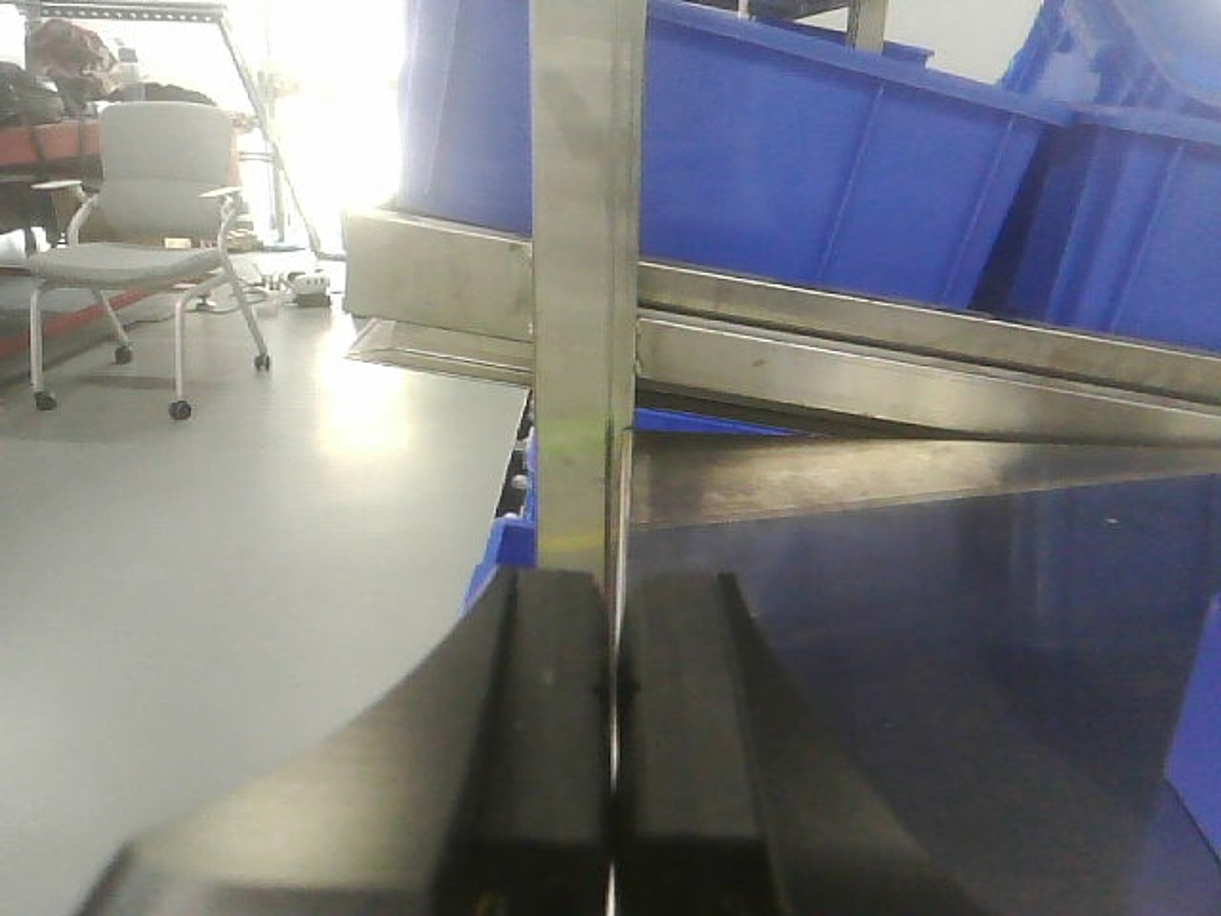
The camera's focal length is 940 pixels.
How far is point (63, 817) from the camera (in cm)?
130.5
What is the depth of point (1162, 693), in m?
0.354
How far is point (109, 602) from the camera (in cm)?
182.9
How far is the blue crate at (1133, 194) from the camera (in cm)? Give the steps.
True span ≈ 14.8 cm
Opposite edges: (1112, 330), (1146, 111)
Apparent span = sqrt((1146 - 1112)^2 + (330 - 111)^2) = 222 px
Distance from the camera = focal length * true span / apparent span = 940 * 14.8 / 222 = 62.7 cm
